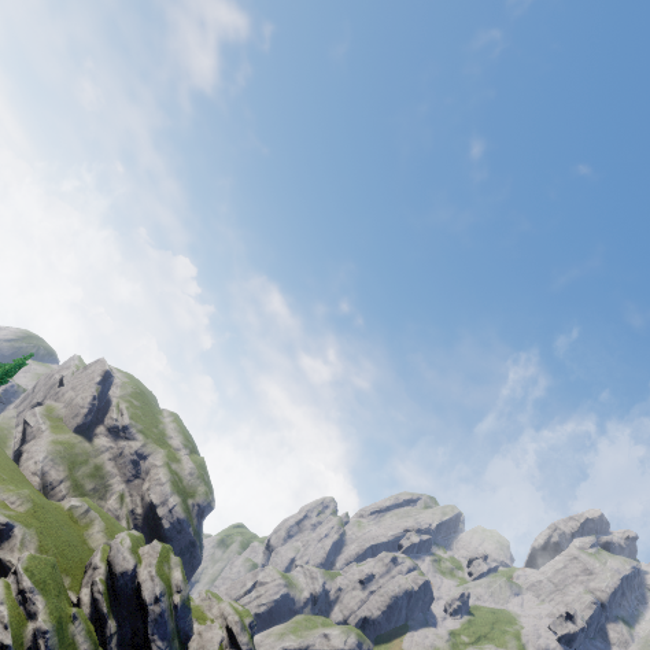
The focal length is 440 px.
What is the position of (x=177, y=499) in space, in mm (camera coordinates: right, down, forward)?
(-24564, 28799, 72560)

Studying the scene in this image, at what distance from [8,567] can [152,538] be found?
26379 millimetres

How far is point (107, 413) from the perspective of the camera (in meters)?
79.3

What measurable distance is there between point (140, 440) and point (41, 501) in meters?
23.6

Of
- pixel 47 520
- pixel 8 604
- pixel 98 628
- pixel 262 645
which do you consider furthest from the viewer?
pixel 262 645

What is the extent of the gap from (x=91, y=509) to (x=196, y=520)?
20.6 meters

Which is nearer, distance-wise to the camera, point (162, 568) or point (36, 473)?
point (162, 568)

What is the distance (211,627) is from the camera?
179 feet

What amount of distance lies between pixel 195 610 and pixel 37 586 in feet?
81.1

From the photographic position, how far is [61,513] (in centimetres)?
5702

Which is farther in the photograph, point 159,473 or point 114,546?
point 159,473

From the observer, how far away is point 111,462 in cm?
7428

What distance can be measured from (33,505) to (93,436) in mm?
24004

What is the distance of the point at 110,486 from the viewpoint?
7179 centimetres

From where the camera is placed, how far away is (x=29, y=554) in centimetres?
4390

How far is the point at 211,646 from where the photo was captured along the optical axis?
52289 millimetres

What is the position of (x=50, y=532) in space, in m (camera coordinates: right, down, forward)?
(-32.46, 24.35, 51.34)

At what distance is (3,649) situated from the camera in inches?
1464

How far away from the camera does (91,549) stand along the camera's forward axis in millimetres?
56651

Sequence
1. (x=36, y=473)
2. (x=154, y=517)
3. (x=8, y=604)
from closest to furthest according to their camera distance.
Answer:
1. (x=8, y=604)
2. (x=36, y=473)
3. (x=154, y=517)

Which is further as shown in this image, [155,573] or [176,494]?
[176,494]

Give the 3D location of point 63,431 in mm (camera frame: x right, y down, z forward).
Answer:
(-44052, 17737, 73080)

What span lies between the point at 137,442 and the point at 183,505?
46.3 ft
